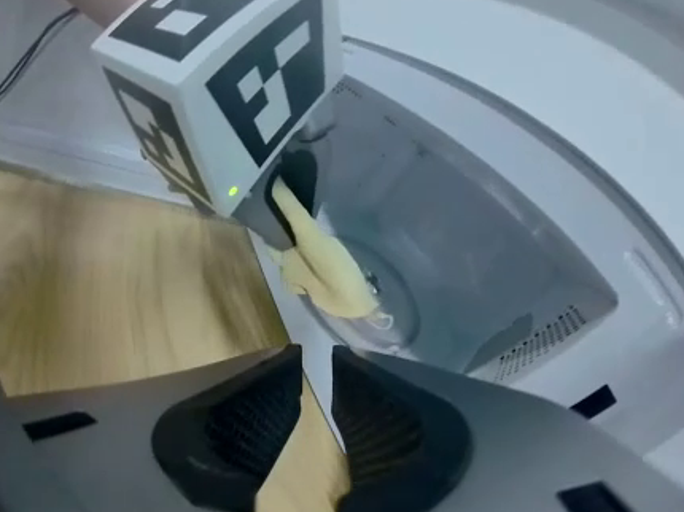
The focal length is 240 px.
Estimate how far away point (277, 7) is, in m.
0.067
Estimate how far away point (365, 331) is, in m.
0.241
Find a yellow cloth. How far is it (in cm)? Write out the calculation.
Pixel: (317, 267)
Opposite edges: (286, 282), (333, 237)
Size in pixels = √((333 − 286)² + (282 − 237)²) = 65 px
Physical size ≈ 5.8 cm
Depth = focal length × physical size ÷ size in pixels = 240 × 5.8 ÷ 65 = 21.4 cm
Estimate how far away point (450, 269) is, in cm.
36.1
